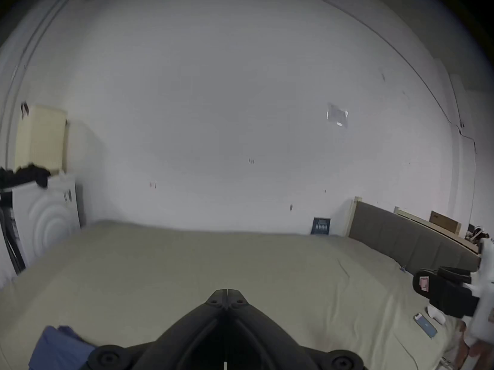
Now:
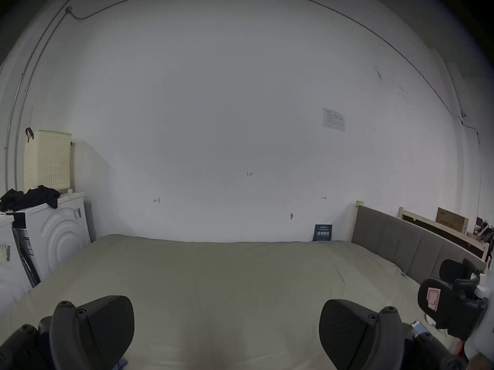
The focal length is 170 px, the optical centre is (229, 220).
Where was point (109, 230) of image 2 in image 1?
[101, 214]
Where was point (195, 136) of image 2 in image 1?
[197, 120]
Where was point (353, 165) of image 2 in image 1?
[353, 161]
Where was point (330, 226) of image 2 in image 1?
[328, 220]
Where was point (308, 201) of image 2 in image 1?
[308, 193]
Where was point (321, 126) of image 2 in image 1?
[324, 120]
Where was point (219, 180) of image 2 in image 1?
[219, 166]
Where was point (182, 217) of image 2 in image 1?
[177, 204]
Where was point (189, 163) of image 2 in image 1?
[188, 147]
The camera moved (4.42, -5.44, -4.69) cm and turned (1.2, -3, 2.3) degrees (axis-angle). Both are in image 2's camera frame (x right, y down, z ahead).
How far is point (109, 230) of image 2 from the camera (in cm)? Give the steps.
In image 1: (101, 214)
Lens distortion: too large to triangulate
Depth ≈ 117.3 cm
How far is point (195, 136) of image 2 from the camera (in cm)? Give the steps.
In image 1: (197, 120)
Lens distortion: too large to triangulate
Depth ≈ 103.0 cm
